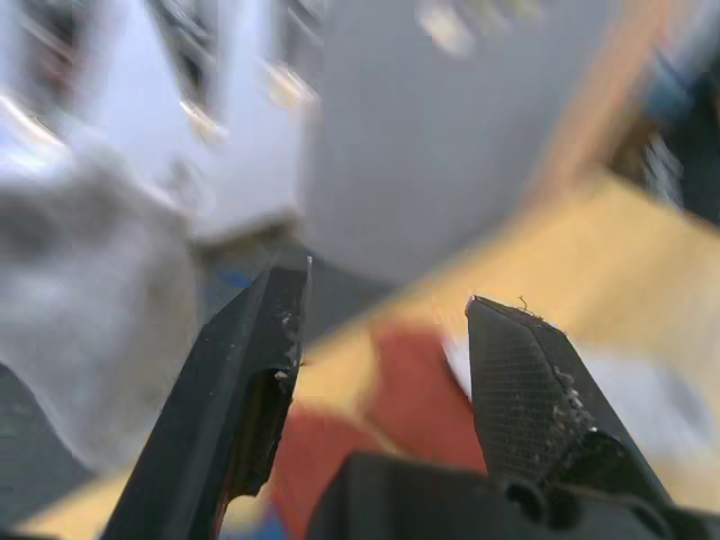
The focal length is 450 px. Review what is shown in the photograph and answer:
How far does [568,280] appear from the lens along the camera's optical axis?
0.347 meters

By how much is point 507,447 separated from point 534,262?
1.029 feet

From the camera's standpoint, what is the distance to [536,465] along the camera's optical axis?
0.065 meters

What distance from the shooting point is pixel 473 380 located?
3.74 inches

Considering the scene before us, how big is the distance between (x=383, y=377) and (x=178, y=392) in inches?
9.32

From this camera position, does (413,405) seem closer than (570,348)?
No

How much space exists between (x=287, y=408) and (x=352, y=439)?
205 mm

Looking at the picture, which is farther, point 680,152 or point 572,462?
point 680,152

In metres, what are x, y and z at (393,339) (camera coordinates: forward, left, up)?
(0.310, -0.023, -0.048)

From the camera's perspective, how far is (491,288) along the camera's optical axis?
0.343 meters

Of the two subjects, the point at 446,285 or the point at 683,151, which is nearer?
the point at 446,285

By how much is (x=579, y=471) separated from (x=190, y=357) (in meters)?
0.059

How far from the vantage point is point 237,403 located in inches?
2.25

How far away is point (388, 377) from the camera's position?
28.8 centimetres

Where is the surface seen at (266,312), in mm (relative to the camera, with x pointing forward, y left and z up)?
(71, 15, -7)

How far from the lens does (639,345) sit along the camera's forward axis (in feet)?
0.970

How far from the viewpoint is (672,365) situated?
281 millimetres
